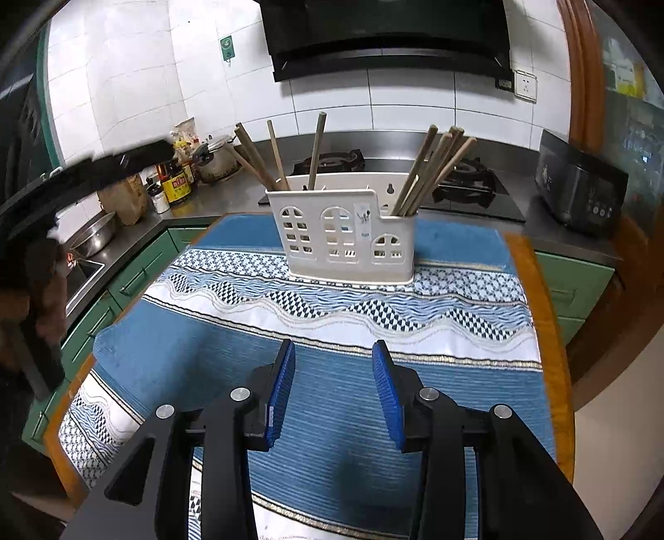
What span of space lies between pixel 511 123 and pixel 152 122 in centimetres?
158.4

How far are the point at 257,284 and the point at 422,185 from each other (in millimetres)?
285

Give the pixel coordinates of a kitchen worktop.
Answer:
(571, 244)

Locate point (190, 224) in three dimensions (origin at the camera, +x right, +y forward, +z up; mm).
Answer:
(-496, 787, 207)

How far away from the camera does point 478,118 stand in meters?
0.70

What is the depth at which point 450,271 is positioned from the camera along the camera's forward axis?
36.1cm

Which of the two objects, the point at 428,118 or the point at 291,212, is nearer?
the point at 291,212

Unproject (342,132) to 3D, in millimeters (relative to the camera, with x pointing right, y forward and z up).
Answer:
(45, 907, 609)

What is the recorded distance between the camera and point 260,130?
101.2 centimetres

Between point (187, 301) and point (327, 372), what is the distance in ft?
0.92

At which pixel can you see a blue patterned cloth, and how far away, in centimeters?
(332,324), 32.1 centimeters

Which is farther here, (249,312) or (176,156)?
(176,156)

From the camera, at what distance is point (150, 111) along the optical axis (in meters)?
0.80

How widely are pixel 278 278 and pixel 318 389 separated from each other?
204 mm

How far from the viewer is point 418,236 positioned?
1.484ft

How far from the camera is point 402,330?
299 millimetres

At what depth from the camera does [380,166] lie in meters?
0.85

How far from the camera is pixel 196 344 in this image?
322 mm

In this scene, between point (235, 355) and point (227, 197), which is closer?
point (235, 355)
